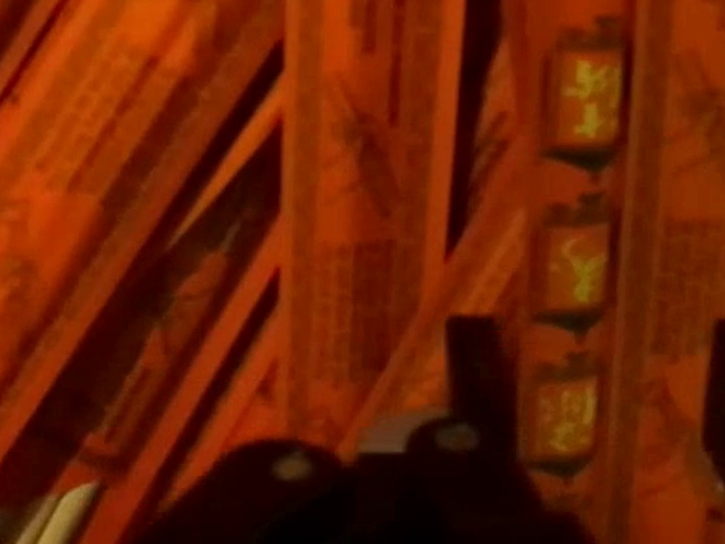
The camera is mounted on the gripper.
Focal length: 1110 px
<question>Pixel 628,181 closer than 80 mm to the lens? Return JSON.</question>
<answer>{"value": false}</answer>
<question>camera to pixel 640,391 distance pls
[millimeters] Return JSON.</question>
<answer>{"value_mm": 189}</answer>
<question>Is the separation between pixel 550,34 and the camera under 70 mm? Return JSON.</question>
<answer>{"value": false}</answer>
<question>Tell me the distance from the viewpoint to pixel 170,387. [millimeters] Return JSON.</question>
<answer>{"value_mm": 197}</answer>
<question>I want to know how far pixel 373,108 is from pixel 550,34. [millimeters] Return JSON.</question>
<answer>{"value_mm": 30}</answer>
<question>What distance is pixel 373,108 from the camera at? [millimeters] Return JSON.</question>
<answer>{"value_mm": 174}</answer>
